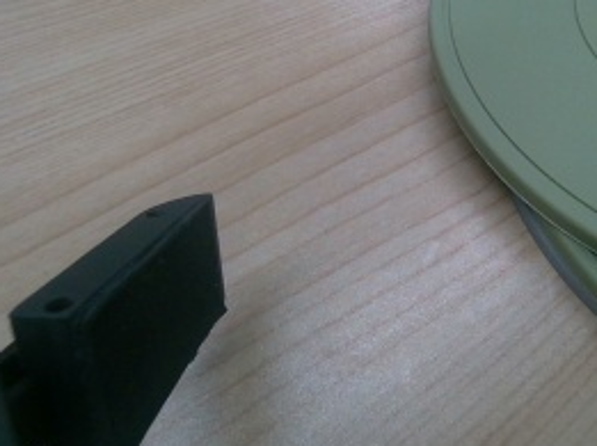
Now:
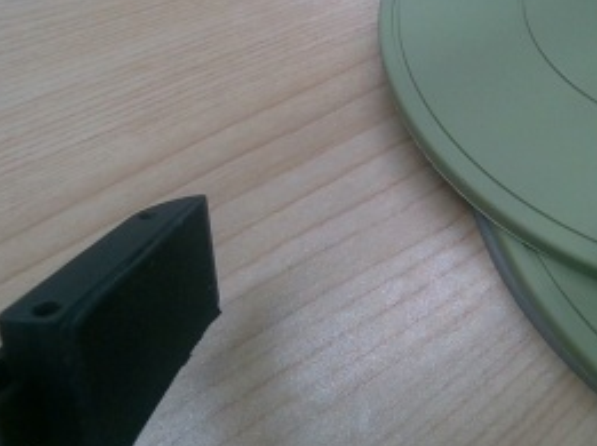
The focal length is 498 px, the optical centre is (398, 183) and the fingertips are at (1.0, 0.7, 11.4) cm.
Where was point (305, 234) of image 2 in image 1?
[341, 198]
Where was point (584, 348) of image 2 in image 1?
out of view
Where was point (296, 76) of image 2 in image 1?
[326, 51]
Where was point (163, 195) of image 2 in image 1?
[199, 162]
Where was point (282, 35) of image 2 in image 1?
[311, 12]
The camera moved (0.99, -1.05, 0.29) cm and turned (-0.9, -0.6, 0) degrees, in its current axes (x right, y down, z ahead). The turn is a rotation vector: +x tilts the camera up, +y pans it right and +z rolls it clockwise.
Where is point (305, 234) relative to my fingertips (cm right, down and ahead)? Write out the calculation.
Same point in image 1: (341, 198)
Lens distortion: small
Corrected for the turn = (341, 198) rotated by (0.9, 0.6, 0) degrees = (346, 190)
Disparity in y = 190 - 234 = -44 px
Pixels from centre = 190 - 183 = 7 px
Depth = (focal length * move down - pixels from centre * move ahead) / disparity = (498 * (-1.05) - 7 * 0.29) / (-44) = (-522.9 - 2.03) / (-44) = -524.93 / (-44) = 11.9 cm
Right of the camera = (x - centre x) * depth / focal length = (305 - 398) * 11.9 / 498 = -2.2 cm
Down from the camera = (y - centre y) * depth / focal length = (234 - 183) * 11.9 / 498 = 1.2 cm
From the fingertips = (right, down, depth) - fingertips = (-2.2, 1.2, 11.9) - (1.0, 0.7, 11.4) = (-3.2, 0.5, 0.5) cm
If I closed now, would that point be between the fingertips? maybe
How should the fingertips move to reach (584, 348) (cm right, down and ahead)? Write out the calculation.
Same point in image 1: out of view, so can't triangulate
Estimated depth ~ 10.1 cm
Right of the camera = (x - centre x) * depth / focal length = (584 - 398) * 10.1 / 498 = 3.8 cm
Down from the camera = (y - centre y) * depth / focal length = (348 - 183) * 10.1 / 498 = 3.3 cm
From the fingertips = (right, down, depth) - fingertips = (3.8, 3.3, 10.1) - (1.0, 0.7, 11.4) = (2.8, 2.6, -1.3) cm
If I closed now, would that point be between the fingertips? no
